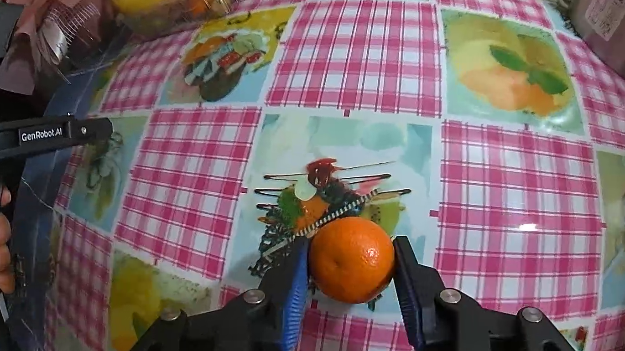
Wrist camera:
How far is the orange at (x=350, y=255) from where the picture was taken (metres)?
0.100 m.
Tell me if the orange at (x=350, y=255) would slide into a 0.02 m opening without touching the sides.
No.
